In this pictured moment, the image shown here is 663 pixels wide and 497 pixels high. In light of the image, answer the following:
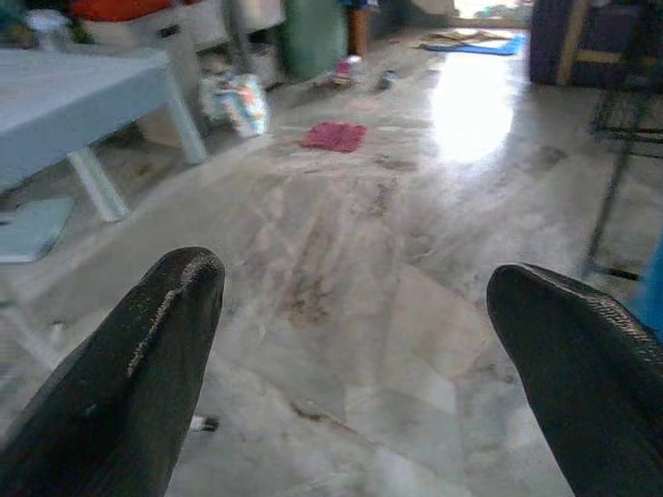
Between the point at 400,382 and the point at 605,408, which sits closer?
the point at 605,408

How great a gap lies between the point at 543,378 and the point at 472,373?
2.826 feet

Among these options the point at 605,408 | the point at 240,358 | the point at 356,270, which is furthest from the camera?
the point at 356,270

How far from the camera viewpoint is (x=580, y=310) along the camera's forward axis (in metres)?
0.07

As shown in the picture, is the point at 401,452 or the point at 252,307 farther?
the point at 252,307

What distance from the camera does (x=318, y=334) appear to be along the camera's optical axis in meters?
0.97

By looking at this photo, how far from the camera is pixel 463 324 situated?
3.164 ft

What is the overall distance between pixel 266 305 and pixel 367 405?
1.176 feet

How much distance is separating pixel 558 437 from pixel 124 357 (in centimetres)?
7.4

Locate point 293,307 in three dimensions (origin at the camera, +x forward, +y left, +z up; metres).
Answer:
(1.044, 0.105, -0.140)

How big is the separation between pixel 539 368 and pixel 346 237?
1.15m

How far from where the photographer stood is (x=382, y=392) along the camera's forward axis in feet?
2.82

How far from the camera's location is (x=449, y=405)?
83.0 centimetres

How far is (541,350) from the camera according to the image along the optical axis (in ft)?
0.27

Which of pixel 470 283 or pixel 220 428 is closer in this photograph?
pixel 220 428

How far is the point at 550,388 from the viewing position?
0.08 meters

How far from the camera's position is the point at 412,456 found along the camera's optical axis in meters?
0.77

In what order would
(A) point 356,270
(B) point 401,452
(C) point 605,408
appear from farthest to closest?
1. (A) point 356,270
2. (B) point 401,452
3. (C) point 605,408

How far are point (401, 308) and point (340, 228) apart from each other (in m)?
0.35

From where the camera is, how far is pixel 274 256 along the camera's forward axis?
119.3 cm

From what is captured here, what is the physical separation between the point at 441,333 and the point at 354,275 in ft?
0.90

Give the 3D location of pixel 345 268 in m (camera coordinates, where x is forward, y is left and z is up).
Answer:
(1.133, -0.025, -0.050)

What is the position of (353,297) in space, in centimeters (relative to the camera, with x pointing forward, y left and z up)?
(105.2, -4.4, -11.8)
